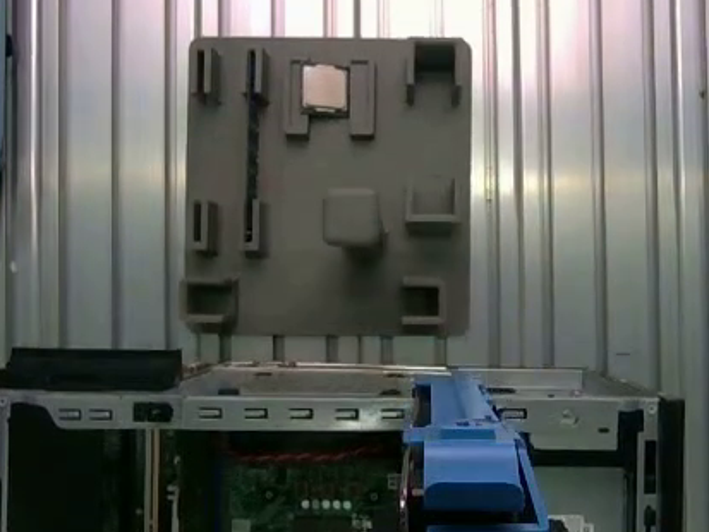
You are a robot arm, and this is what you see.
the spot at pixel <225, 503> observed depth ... 0.488m
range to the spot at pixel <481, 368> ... 0.494m
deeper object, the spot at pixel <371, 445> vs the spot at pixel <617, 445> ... The spot at pixel <371, 445>
